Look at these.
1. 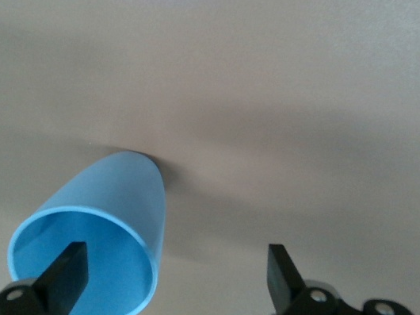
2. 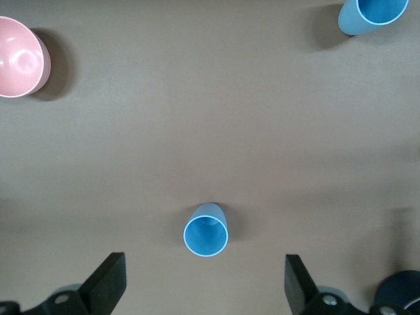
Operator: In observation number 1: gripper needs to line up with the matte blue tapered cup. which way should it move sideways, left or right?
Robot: Left
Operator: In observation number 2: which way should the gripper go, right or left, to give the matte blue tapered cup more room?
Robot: Left
